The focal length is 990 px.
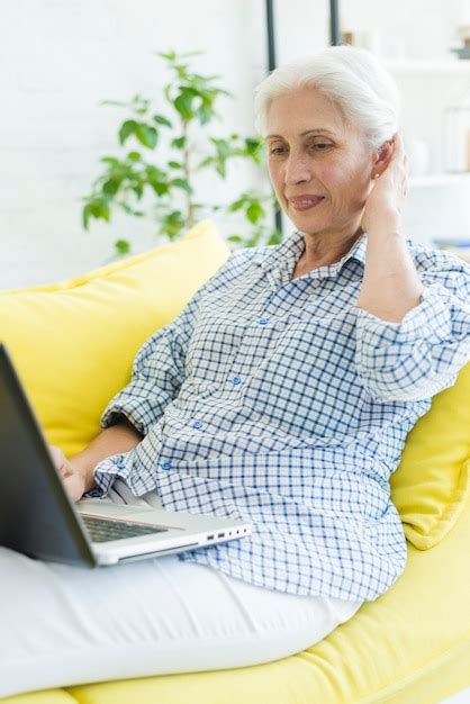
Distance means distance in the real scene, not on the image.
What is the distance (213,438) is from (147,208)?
1.86 metres

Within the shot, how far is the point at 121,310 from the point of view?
68.9 inches

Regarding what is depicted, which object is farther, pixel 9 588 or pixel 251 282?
pixel 251 282

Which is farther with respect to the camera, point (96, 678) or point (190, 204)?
point (190, 204)

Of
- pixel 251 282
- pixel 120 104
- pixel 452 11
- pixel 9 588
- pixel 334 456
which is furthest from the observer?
pixel 452 11

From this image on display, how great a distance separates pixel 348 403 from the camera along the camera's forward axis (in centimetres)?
143

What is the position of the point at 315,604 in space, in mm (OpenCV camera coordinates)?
(102, 319, 1248)

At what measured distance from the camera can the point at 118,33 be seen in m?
3.08

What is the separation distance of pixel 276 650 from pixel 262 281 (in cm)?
67

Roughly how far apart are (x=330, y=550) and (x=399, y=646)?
0.15 metres

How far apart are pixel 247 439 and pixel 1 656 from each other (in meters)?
0.47

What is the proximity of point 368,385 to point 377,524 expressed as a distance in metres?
0.20

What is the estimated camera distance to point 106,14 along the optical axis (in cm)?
305

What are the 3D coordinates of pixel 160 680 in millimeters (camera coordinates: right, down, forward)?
(-89, 391, 1174)

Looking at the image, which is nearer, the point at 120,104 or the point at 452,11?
the point at 120,104

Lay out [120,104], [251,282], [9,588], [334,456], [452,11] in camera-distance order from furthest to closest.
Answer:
[452,11] > [120,104] > [251,282] > [334,456] > [9,588]

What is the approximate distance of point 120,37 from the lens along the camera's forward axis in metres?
3.09

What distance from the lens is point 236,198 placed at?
3.43 m

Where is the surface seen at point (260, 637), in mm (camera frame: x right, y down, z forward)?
(31, 347, 1203)

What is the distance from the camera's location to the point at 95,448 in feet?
5.22

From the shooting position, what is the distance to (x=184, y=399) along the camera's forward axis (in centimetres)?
159

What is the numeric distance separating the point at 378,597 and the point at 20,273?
1.96 metres

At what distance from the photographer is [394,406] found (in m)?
1.44
